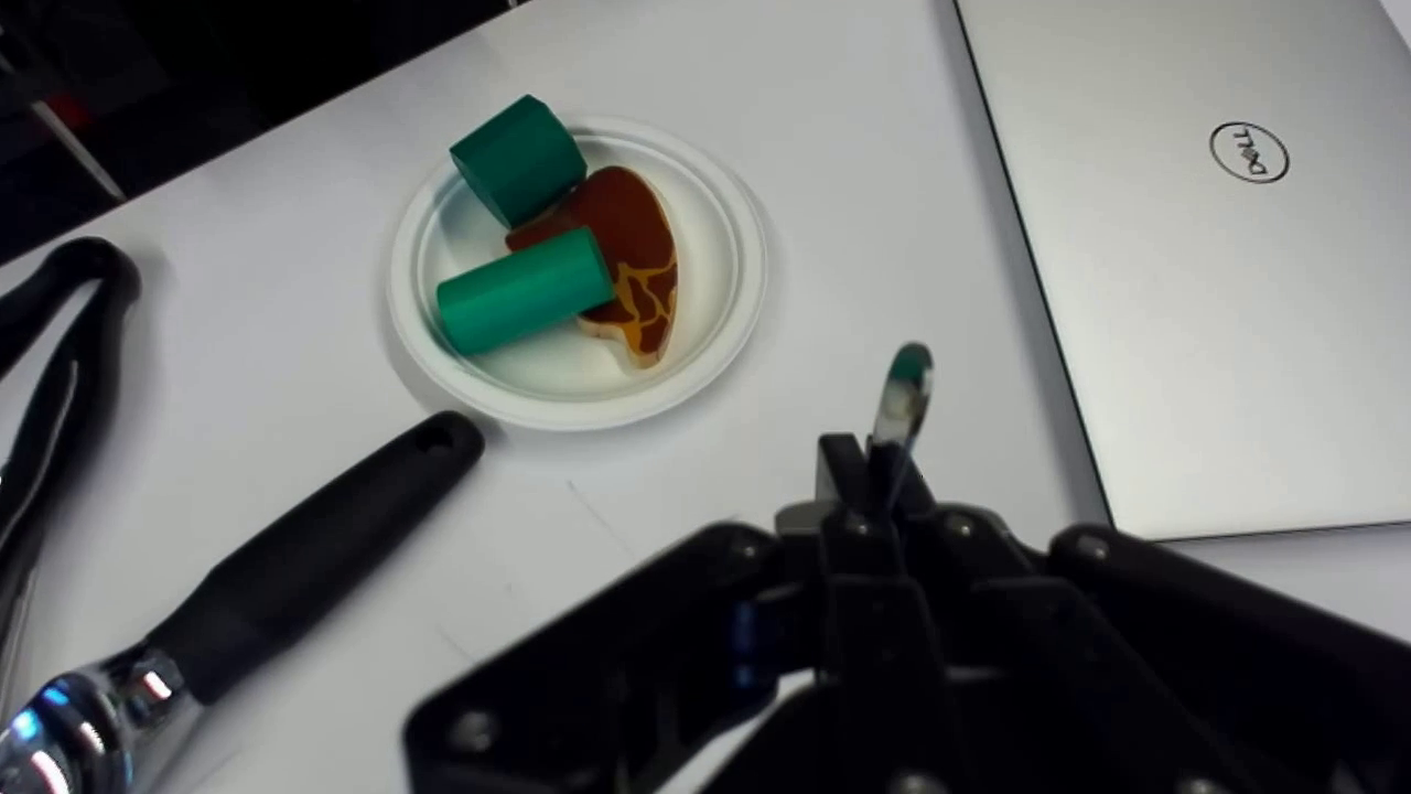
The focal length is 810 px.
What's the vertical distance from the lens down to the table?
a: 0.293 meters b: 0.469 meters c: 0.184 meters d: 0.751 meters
a
